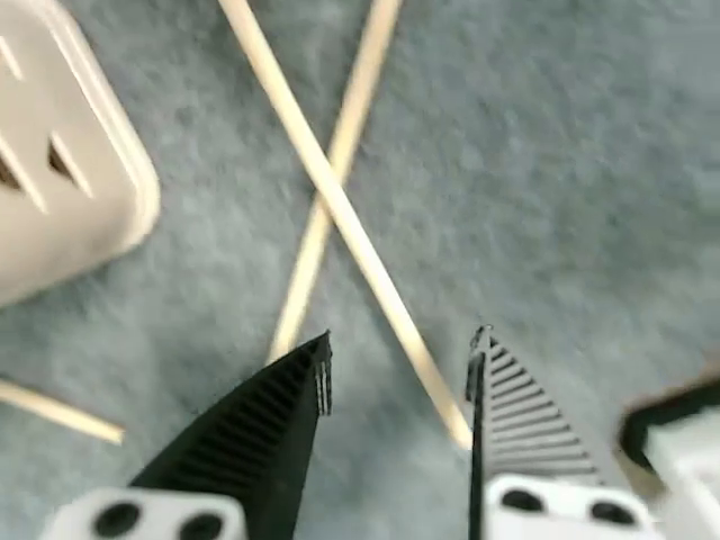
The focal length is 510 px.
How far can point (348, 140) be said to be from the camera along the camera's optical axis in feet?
0.413

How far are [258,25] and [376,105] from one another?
3.3 centimetres

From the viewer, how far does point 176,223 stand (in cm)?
14.1

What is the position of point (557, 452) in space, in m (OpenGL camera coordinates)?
(0.033, -0.030, -0.084)

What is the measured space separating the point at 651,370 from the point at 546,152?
68mm

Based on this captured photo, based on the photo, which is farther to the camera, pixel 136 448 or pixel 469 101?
pixel 136 448

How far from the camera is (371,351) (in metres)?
0.149

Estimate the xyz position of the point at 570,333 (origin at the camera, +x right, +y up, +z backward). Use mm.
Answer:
(57, -17, -138)

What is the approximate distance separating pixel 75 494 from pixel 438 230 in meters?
0.167

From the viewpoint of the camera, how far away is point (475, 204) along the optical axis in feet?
0.422

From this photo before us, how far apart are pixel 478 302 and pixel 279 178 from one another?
0.063 meters

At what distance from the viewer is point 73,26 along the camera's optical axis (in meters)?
0.125

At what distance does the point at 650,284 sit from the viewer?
130 mm

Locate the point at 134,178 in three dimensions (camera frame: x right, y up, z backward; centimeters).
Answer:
(-6.1, 2.5, -13.8)

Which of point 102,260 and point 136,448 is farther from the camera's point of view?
point 136,448

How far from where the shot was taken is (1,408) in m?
0.178

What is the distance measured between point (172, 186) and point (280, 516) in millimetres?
89

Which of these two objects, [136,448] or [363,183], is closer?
[363,183]

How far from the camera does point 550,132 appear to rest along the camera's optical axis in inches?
4.72

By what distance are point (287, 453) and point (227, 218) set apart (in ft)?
0.228

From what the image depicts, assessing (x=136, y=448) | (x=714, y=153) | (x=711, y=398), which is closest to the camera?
(x=714, y=153)

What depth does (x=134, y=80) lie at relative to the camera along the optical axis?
0.419 ft

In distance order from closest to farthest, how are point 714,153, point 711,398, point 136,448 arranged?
point 714,153, point 711,398, point 136,448
